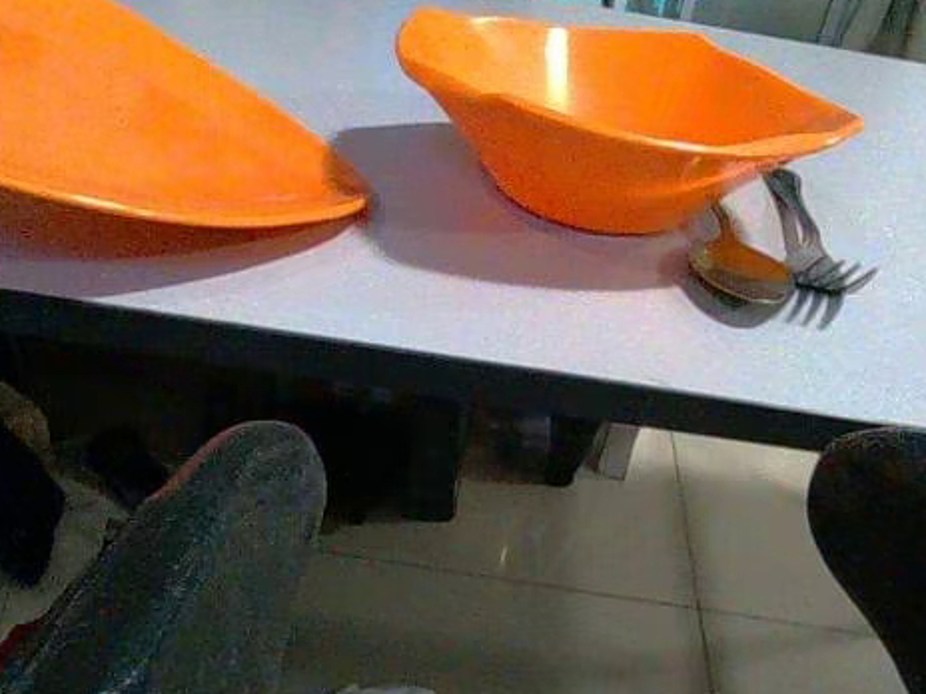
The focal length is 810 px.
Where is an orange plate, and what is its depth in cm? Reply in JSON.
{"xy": [577, 92], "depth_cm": 38.0}
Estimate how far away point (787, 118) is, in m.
0.35
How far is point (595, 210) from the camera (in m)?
0.30
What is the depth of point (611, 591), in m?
0.94
